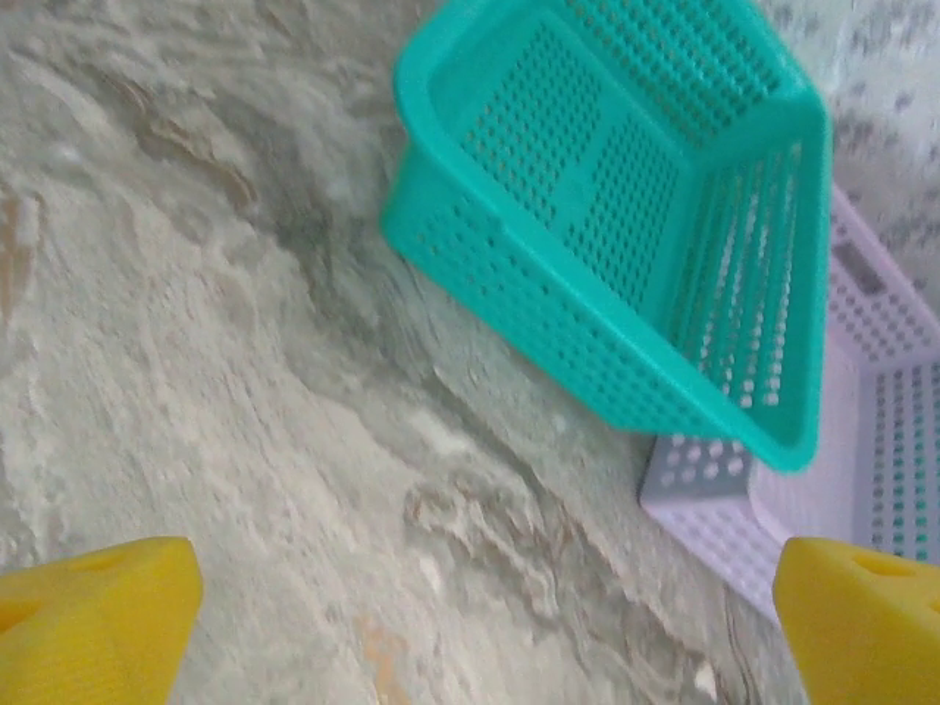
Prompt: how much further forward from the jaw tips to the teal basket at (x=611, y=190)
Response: 369 mm

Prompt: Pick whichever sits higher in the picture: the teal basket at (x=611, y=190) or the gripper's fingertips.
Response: the teal basket at (x=611, y=190)

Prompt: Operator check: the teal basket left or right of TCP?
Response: right

